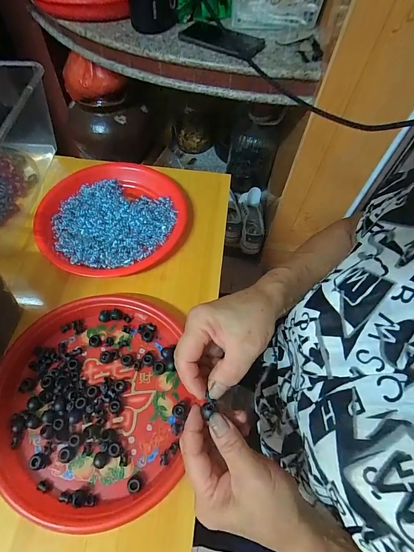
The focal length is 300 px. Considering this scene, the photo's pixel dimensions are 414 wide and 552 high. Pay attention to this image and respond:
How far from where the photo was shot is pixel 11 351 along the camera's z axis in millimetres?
337

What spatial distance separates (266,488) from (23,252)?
447 millimetres

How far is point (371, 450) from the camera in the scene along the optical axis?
19.9cm

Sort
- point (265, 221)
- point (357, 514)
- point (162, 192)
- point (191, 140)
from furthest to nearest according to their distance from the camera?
point (191, 140)
point (265, 221)
point (162, 192)
point (357, 514)

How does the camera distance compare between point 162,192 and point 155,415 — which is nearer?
point 155,415

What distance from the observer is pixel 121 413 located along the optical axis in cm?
33.9

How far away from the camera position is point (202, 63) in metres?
0.610

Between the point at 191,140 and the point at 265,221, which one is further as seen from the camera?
the point at 191,140

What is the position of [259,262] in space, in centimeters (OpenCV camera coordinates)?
(17.9, -4.7, 108.0)

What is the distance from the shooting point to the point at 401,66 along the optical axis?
55.2cm

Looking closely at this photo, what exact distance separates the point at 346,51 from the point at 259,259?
624 mm

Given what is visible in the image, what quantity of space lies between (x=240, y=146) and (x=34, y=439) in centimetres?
100.9

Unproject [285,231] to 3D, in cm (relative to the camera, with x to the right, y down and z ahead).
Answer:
(22.6, -12.9, 92.2)

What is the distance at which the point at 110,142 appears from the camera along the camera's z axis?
42.27 inches

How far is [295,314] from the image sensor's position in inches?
11.58

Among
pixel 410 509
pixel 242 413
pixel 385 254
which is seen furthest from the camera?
pixel 242 413

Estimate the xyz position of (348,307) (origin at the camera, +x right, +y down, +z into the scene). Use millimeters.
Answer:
(106, 24, 241)

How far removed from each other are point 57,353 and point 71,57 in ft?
2.952

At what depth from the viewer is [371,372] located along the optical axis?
0.222 metres

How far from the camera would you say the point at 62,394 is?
1.101 feet

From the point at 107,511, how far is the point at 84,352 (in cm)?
16.7

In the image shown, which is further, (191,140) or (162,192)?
(191,140)

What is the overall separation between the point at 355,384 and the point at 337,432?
0.117 ft
